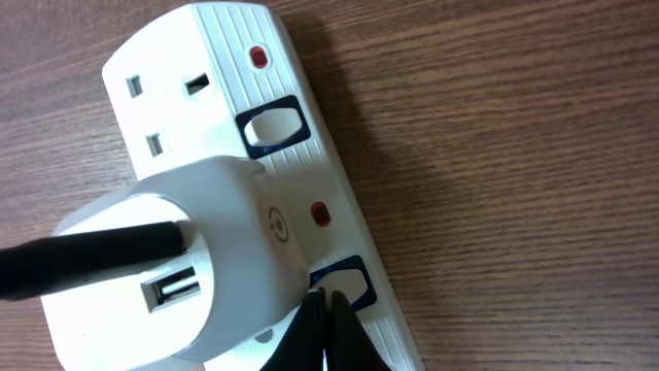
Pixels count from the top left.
**How far into the scene is the surface at (x=293, y=350), counting from the camera?**
6.1 centimeters.

**Depth reading at the surface at (x=557, y=23)?**
10.2 centimeters.

**What's the z-distance of the surface at (x=625, y=18) from the camera?**
9.8 centimeters.

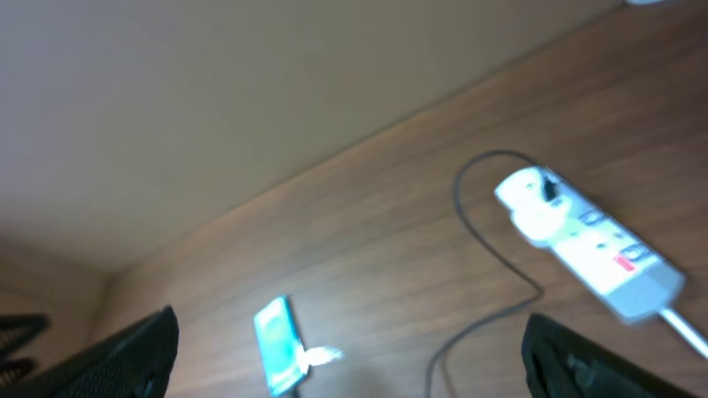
**How far into the scene is the surface at (x=507, y=377), counting from the camera?**
38.4 centimeters.

**Depth reading at the surface at (x=541, y=353)?**
8.5 centimeters.

**What's the z-distance of the surface at (x=462, y=205) from the camera?**
51.6 centimeters.

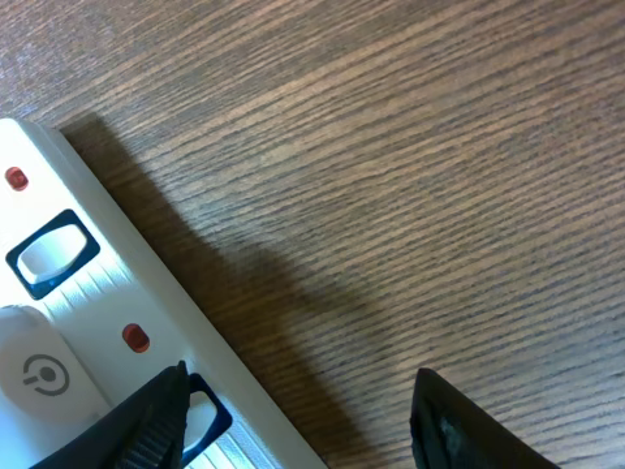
**How far into the scene is the surface at (x=491, y=300), counting from the camera?**
10.4 centimeters.

**Depth reading at the surface at (x=404, y=300)?**
10.9 centimeters.

**What's the z-distance of the surface at (x=168, y=180) from the camera?**
12.2 centimeters.

